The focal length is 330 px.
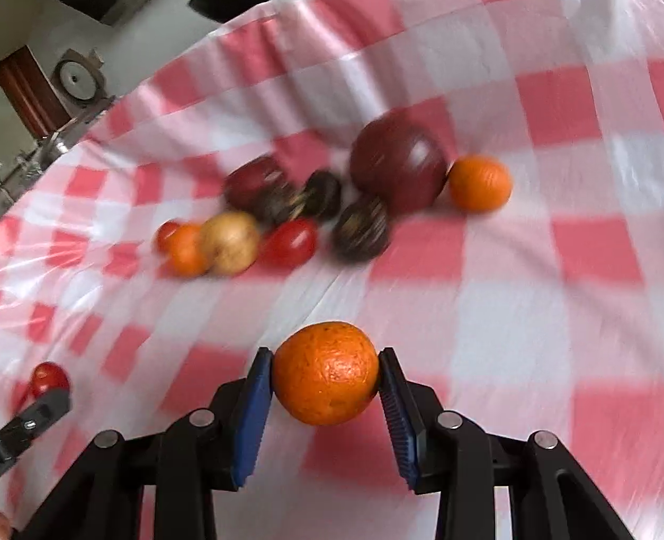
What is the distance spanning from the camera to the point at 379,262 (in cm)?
19.8

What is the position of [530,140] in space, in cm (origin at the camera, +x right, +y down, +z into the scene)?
(13.7, -9.0, 18.2)

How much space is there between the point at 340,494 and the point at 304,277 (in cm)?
13.6

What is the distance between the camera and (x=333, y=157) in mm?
275

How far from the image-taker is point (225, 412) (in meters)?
0.082

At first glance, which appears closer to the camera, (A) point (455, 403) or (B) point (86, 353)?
(A) point (455, 403)

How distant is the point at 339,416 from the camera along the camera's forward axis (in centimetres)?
10.2

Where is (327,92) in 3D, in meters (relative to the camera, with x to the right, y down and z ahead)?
(-0.003, -0.138, 0.228)

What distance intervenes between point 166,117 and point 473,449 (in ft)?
1.201

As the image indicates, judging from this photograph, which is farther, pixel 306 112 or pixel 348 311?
pixel 306 112

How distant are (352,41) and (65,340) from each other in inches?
17.20

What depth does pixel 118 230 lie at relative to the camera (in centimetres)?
35.6

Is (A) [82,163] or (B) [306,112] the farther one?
(A) [82,163]

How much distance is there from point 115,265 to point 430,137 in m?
0.366

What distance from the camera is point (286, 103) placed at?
0.251 m

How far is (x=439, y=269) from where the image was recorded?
0.580 ft

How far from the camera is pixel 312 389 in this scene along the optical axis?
3.90 inches
